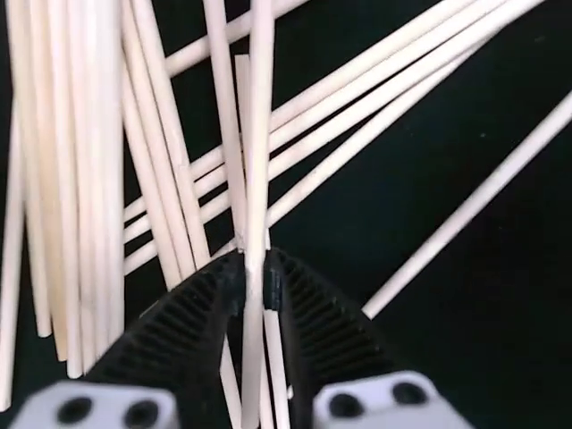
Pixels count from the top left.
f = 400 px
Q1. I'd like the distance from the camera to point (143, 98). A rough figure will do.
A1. 13 cm

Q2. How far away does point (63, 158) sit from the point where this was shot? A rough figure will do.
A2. 14 cm

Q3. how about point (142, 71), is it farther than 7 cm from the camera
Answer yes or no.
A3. Yes

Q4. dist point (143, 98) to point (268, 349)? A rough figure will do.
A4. 10 cm

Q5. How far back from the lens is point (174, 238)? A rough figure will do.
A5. 15 cm

